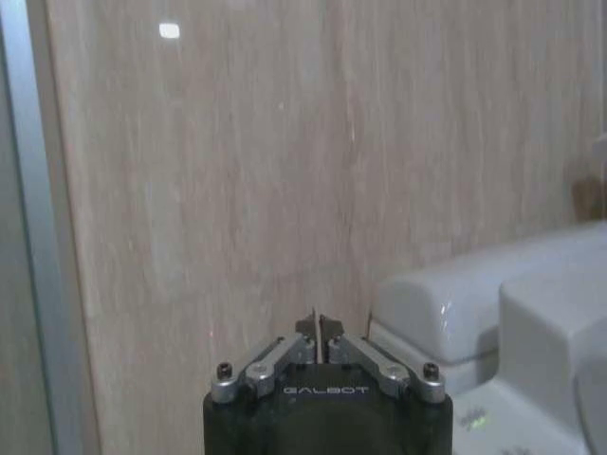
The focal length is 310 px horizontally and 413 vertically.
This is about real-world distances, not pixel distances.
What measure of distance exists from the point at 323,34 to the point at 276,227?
22.4cm

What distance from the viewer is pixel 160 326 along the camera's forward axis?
0.381 metres

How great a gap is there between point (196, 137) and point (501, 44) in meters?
0.576

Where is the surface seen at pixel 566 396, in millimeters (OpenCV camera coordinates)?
(204, 96, 241)

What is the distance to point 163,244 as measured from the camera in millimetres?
381

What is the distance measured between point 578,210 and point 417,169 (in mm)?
450

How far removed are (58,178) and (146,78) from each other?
129mm

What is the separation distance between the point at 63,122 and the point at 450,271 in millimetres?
473

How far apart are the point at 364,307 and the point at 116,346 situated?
1.115ft

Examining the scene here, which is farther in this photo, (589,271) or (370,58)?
(370,58)

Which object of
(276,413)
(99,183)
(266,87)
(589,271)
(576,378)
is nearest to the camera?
(276,413)

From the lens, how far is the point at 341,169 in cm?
46.8

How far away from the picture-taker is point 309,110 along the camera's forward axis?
0.447 metres

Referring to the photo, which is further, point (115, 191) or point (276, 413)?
point (115, 191)

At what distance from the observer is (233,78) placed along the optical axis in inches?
16.07

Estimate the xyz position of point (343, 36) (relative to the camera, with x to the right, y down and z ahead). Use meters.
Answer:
(0.055, -0.223, 0.463)

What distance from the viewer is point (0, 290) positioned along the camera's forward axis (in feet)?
0.968

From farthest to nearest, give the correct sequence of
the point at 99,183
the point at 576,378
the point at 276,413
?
the point at 99,183 > the point at 576,378 > the point at 276,413

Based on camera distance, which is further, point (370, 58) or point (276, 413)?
point (370, 58)

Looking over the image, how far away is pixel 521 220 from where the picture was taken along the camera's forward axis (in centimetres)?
61.8

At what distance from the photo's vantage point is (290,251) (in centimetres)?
44.0

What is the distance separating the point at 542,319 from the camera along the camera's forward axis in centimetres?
25.3

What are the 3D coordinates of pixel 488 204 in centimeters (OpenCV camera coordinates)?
(34.6, -4.2, 58.5)
